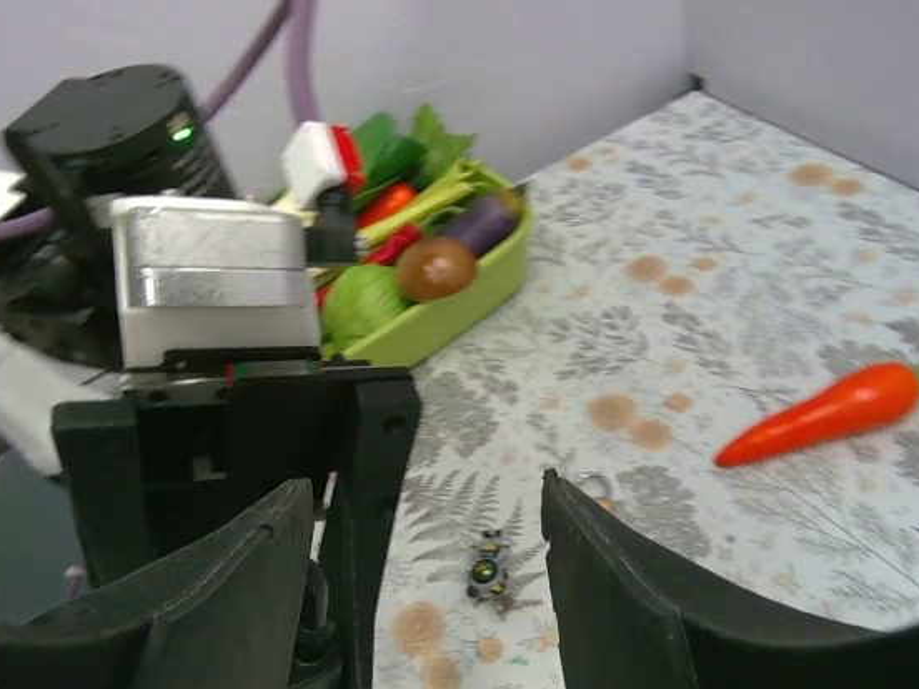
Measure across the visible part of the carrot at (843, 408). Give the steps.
Actual size ≈ 3.8 cm
Edge pixels: (835, 384), (852, 434)
Apparent size = √((852 − 835)² + (434 − 384)²) = 53 px
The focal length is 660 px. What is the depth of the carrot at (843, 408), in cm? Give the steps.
Depth = focal length × actual size ÷ apparent size = 660 × 3.8 ÷ 53 = 47.3 cm
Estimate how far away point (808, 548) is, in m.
0.43
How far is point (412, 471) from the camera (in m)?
0.58
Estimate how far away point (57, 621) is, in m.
0.07
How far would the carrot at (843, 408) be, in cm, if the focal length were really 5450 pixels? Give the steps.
Depth = focal length × actual size ÷ apparent size = 5450 × 3.8 ÷ 53 = 390.8 cm
